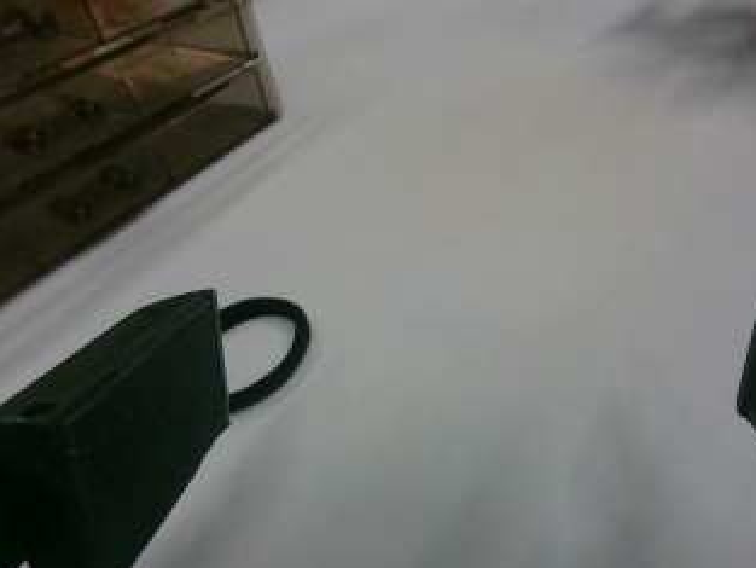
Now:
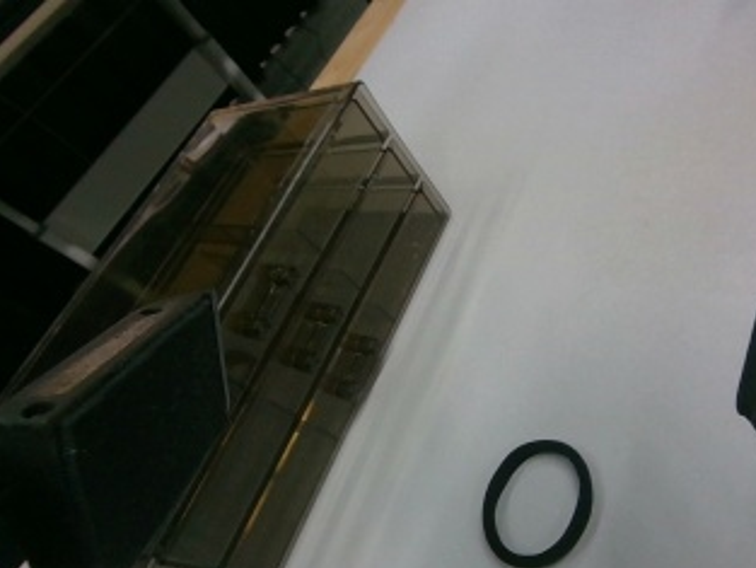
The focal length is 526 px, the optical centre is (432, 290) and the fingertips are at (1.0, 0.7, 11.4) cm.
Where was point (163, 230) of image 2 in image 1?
out of view
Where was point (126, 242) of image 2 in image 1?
out of view
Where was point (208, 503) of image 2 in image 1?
out of view
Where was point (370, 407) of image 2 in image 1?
[103, 251]
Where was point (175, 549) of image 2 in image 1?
out of view
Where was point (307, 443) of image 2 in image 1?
out of view
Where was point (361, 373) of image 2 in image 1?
[106, 206]
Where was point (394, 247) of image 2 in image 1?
[206, 116]
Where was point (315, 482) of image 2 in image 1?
out of view
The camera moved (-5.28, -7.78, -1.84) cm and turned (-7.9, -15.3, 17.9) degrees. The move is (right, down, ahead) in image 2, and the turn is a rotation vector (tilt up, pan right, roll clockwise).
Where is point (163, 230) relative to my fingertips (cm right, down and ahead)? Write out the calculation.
In image 1: out of view, so can't triangulate
Depth ≈ 31.2 cm
Right of the camera = (x − centre x) × depth ÷ focal length = (163 − 432) × 31.2 ÷ 526 = -16.0 cm
Down from the camera = (y − centre y) × depth ÷ focal length = (230 − 290) × 31.2 ÷ 526 = -3.6 cm
From the fingertips = (right, down, depth) − fingertips = (-16.0, -3.6, 31.2) − (1.0, 0.7, 11.4) = (-17.0, -4.3, 19.8) cm
Between the fingers? no
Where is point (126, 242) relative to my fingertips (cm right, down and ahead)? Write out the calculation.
In image 1: out of view, so can't triangulate
Depth ≈ 29.9 cm
Right of the camera = (x − centre x) × depth ÷ focal length = (126 − 432) × 29.9 ÷ 526 = -17.4 cm
Down from the camera = (y − centre y) × depth ÷ focal length = (242 − 290) × 29.9 ÷ 526 = -2.7 cm
From the fingertips = (right, down, depth) − fingertips = (-17.4, -2.7, 29.9) − (1.0, 0.7, 11.4) = (-18.4, -3.4, 18.5) cm
Between the fingers? no
